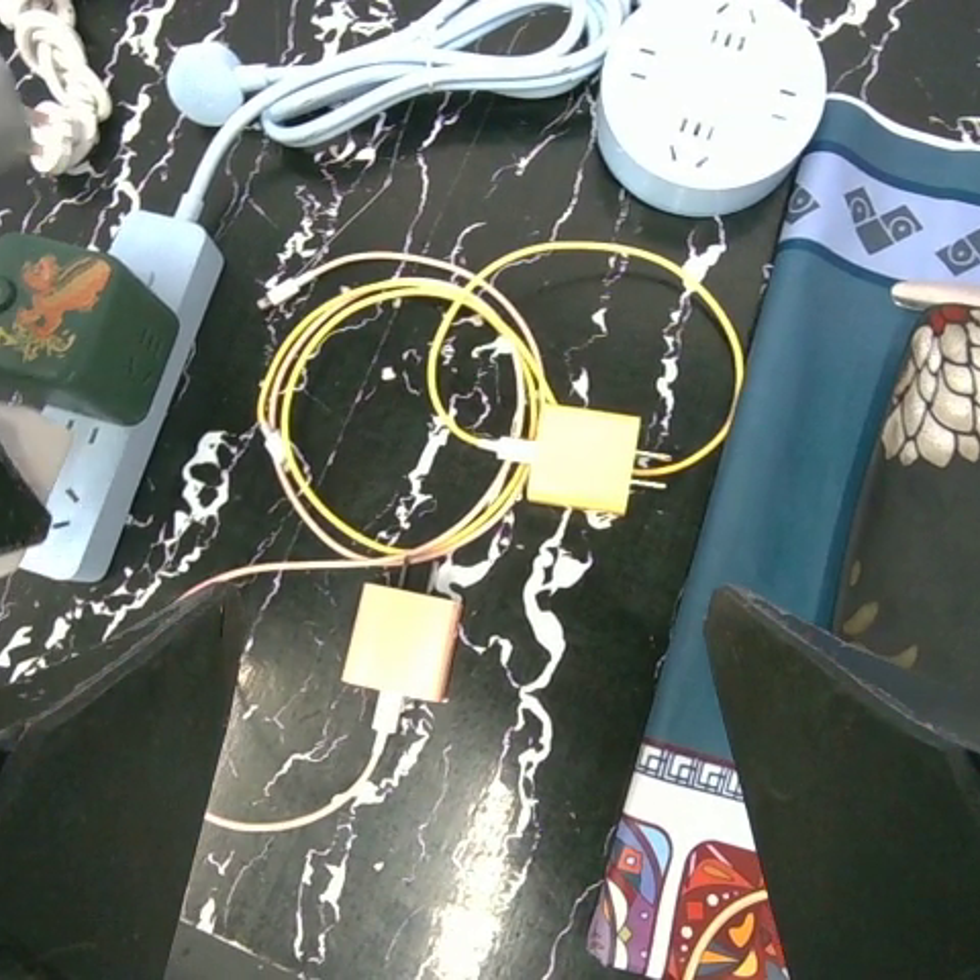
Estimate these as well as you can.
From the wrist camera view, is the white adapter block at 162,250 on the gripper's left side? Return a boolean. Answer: True
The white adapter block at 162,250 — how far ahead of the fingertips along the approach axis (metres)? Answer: 0.25 m or so.
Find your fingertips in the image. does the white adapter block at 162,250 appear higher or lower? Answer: In the image, the white adapter block at 162,250 appears higher than the fingertips.
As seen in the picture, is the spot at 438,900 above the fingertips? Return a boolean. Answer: False.
